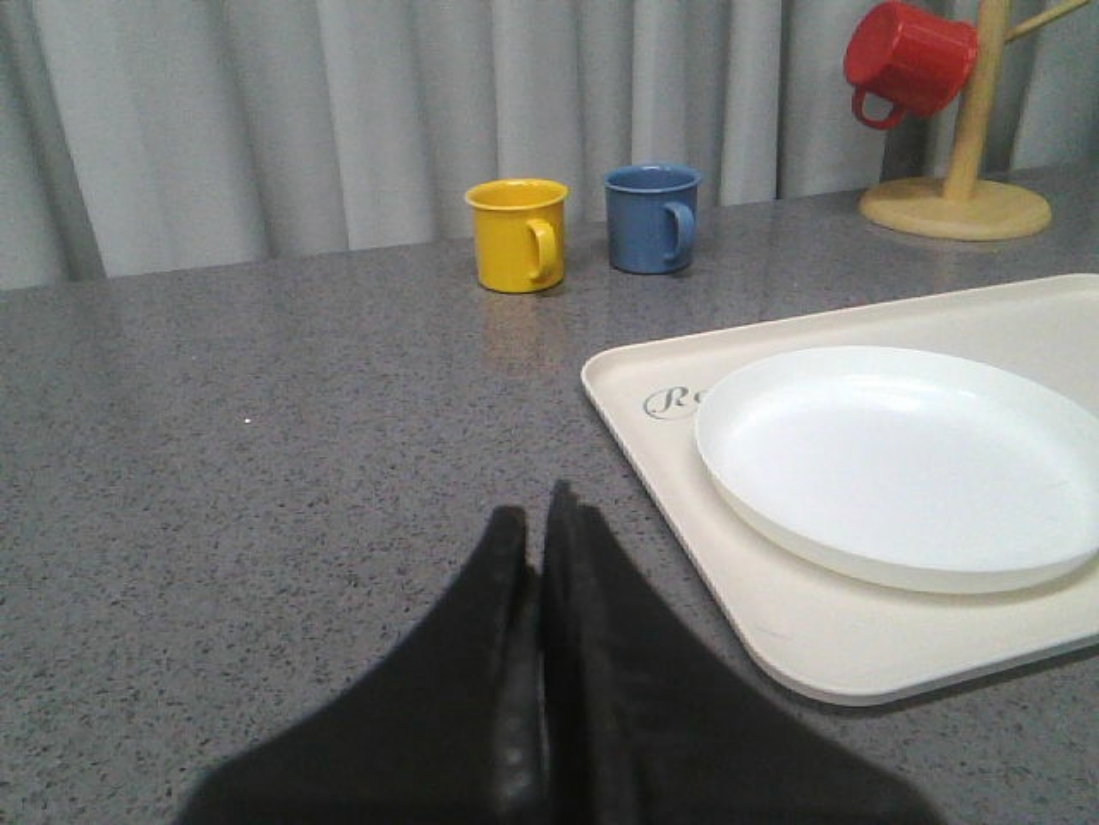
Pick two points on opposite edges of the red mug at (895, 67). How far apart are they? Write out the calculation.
Physical span ≈ 9.3 cm
Opposite edges: (848, 52), (961, 88)
Apparent span = √((961 − 848)² + (88 − 52)²) = 119 px
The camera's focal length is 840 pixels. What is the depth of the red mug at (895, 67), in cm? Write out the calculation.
Depth = focal length × physical span / apparent span = 840 × 9.3 / 119 = 65.6 cm
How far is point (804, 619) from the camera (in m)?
0.320
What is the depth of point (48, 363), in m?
0.562
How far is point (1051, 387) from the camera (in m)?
0.470
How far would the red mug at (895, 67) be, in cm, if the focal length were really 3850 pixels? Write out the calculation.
Depth = focal length × physical span / apparent span = 3850 × 9.3 / 119 = 300.9 cm
